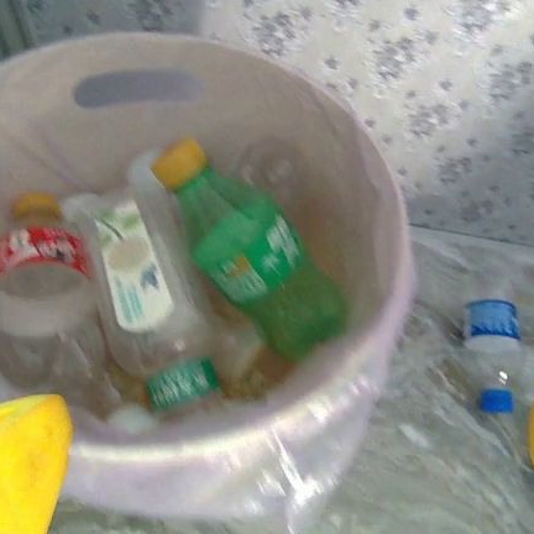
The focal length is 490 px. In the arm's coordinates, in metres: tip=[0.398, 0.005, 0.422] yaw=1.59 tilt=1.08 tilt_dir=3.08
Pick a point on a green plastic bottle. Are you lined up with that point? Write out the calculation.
Green plastic bottle: pixel (254, 257)
Where the gripper would land, going straight down: (247, 512)
Error right in the picture: about -0.004 m
Error up in the picture: about 0.125 m
Picture right, in the arm's axes = (cos(yaw), sin(yaw)) = (cos(1.59), sin(1.59)) = (-0.019, 1.000)
Picture up, in the arm's axes = (-sin(yaw), cos(yaw)) = (-1.000, -0.019)
Move = error right * picture right + error up * picture up = -0.004 * (-0.019, 1.000) + 0.125 * (-1.000, -0.019) = (-0.125, -0.006) m
Target = tip + move = (0.398, 0.005) + (-0.125, -0.006) = (0.273, -0.001) m
Distance to move = sqrt((-0.125)^2 + (-0.006)^2) = 0.125 m
Lined up (within 0.02 m)? 0.125 >= 0.02, so no
